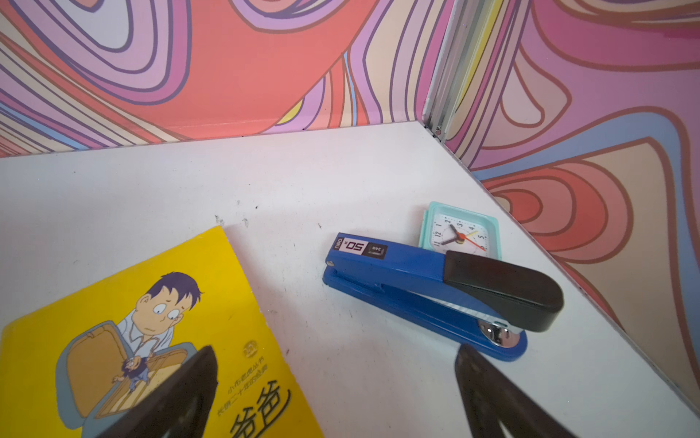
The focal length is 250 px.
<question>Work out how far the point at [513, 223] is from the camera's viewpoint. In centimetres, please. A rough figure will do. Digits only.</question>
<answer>27</answer>
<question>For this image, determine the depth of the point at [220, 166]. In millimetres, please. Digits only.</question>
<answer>302</answer>
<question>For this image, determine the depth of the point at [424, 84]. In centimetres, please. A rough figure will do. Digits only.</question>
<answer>41</answer>
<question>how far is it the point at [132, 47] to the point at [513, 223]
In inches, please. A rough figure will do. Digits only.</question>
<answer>19</answer>
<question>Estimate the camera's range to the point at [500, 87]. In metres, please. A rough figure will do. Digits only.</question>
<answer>0.32</answer>
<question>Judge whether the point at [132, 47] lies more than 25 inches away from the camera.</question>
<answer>No.</answer>
